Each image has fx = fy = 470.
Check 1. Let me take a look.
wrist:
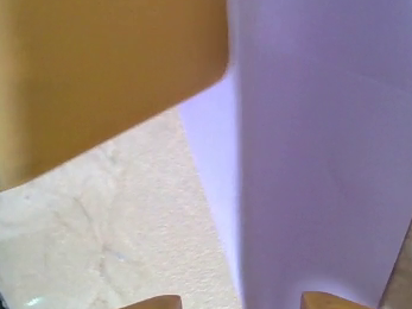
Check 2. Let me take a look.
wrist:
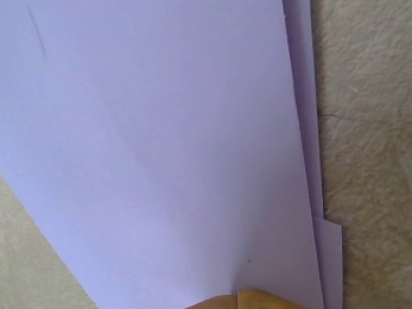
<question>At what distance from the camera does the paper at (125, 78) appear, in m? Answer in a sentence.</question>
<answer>The camera sees the paper at (125, 78) at a depth of 0.09 m.</answer>
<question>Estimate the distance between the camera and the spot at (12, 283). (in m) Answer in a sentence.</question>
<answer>The depth of the spot at (12, 283) is 0.16 m.</answer>
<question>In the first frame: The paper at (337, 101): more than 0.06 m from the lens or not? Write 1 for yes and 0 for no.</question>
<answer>1</answer>
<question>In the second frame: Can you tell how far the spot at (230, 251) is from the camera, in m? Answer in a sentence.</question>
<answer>The spot at (230, 251) has a depth from the camera of 0.09 m.</answer>
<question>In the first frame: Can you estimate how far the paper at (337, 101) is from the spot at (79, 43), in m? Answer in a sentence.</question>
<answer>The direct distance between the spot at (79, 43) and the paper at (337, 101) works out to 0.06 m.</answer>
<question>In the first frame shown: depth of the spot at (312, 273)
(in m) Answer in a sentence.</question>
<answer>The distance between the lens and the spot at (312, 273) is 0.11 m.</answer>
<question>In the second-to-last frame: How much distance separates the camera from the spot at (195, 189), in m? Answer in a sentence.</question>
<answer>From the lens, the spot at (195, 189) is about 0.14 m away.</answer>
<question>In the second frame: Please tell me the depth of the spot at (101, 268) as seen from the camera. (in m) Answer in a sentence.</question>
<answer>The spot at (101, 268) sits 0.12 m from the camera.</answer>
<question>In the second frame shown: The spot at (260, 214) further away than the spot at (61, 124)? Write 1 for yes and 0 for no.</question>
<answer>0</answer>
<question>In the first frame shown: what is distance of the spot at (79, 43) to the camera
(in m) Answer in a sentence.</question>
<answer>The spot at (79, 43) is at a depth of 0.06 m.</answer>
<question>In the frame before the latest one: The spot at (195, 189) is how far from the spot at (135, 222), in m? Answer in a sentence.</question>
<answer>The actual distance between the spot at (135, 222) and the spot at (195, 189) is close to 0.04 m.</answer>
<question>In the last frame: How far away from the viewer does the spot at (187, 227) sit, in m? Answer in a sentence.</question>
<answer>The z-distance from the camera to the spot at (187, 227) is 0.09 m.</answer>
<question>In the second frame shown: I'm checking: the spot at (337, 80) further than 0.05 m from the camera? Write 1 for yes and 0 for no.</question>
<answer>1</answer>
